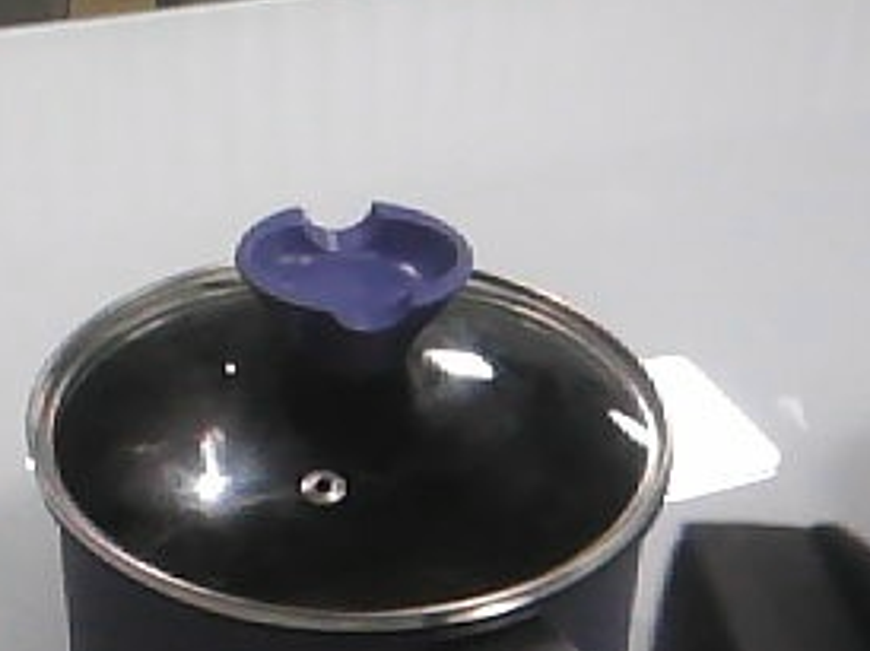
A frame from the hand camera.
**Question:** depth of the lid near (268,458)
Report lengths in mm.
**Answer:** 393 mm

